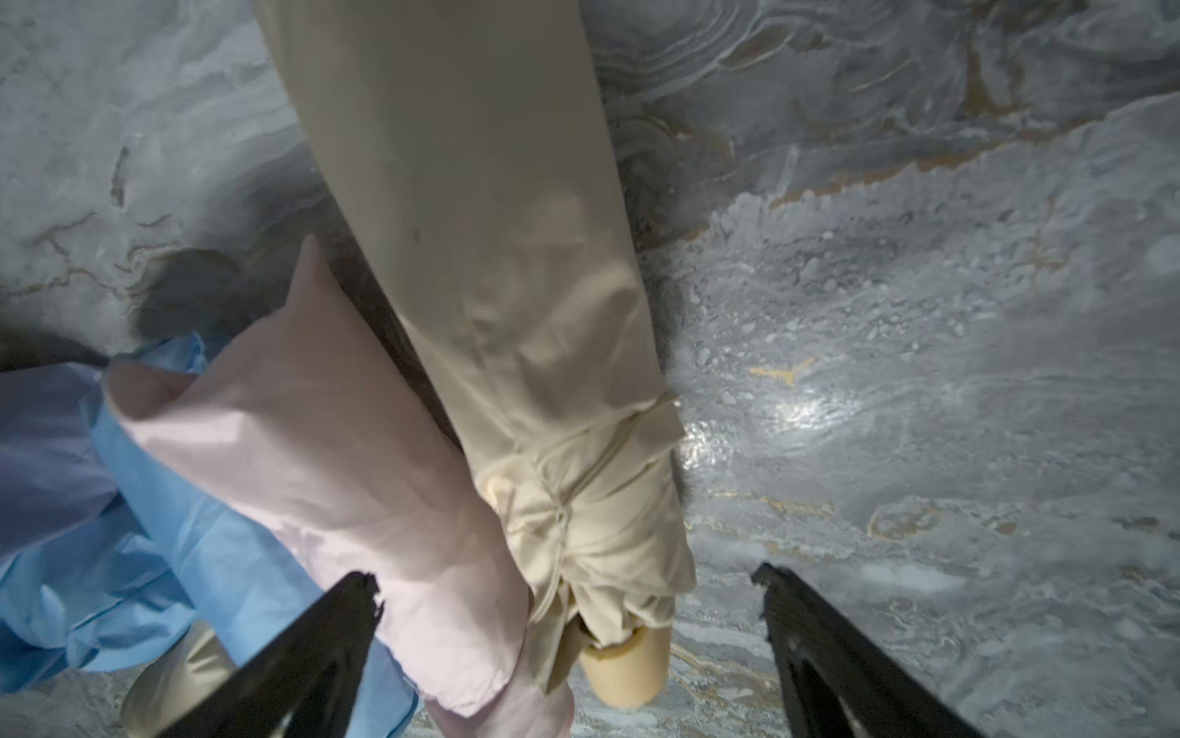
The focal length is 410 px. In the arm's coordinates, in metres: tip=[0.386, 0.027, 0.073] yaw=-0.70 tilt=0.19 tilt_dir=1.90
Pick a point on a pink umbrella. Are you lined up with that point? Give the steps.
Pink umbrella: at (333, 433)
Where the gripper would land: (581, 560)
Error right in the image ≈ -0.076 m
Error up in the image ≈ 0.020 m
Image right, in the arm's axes = (cos(yaw), sin(yaw)) = (cos(-0.70), sin(-0.70)) = (0.765, -0.644)
Image up, in the arm's axes = (-sin(yaw), cos(yaw)) = (0.644, 0.765)
Move = error right · image right + error up · image up = -0.076 · (0.765, -0.644) + 0.020 · (0.644, 0.765) = (-0.045, 0.064) m
New position = tip + move = (0.386, 0.027) + (-0.045, 0.064) = (0.341, 0.091) m
Distance to move = √((-0.045)² + 0.064²) = 0.078 m
Lined up (within 0.02 m)? 0.078 ≥ 0.02, so no
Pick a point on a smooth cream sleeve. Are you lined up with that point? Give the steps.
Smooth cream sleeve: at (459, 190)
Where the gripper would land: (581, 560)
Error right in the image ≈ -0.022 m
Error up in the image ≈ 0.082 m
Image right, in the arm's axes = (cos(yaw), sin(yaw)) = (cos(-0.70), sin(-0.70)) = (0.765, -0.644)
Image up, in the arm's axes = (-sin(yaw), cos(yaw)) = (0.644, 0.765)
Move = error right · image right + error up · image up = -0.022 · (0.765, -0.644) + 0.082 · (0.644, 0.765) = (0.036, 0.077) m
New position = tip + move = (0.386, 0.027) + (0.036, 0.077) = (0.422, 0.104) m
Distance to move = √(0.036² + 0.077²) = 0.085 m
Lined up (within 0.02 m)? 0.085 ≥ 0.02, so no
